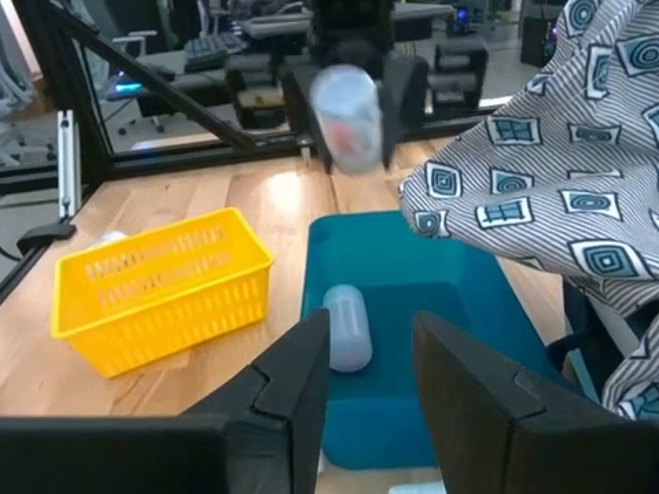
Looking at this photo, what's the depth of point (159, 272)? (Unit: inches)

15.7 inches

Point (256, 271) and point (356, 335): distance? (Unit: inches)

3.4 inches

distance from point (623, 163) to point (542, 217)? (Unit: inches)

1.6 inches

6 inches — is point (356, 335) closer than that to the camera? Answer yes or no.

no

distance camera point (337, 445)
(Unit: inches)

9.2 inches

